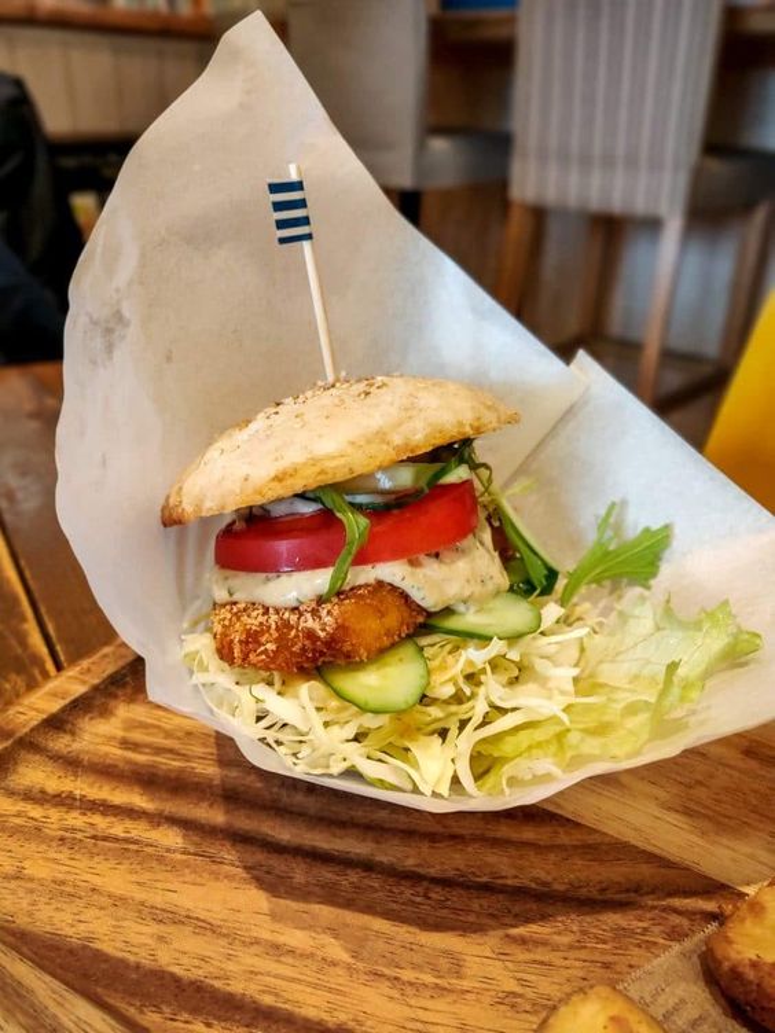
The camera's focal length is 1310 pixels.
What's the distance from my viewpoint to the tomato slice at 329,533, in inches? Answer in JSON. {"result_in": 14.6}
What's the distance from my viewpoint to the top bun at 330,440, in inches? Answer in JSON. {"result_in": 13.9}
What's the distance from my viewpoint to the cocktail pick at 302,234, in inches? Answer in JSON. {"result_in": 15.9}
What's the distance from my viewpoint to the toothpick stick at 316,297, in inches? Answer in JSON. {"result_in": 16.0}
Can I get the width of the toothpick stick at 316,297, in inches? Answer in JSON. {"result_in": 0.1}
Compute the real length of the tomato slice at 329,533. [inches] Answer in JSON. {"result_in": 3.0}
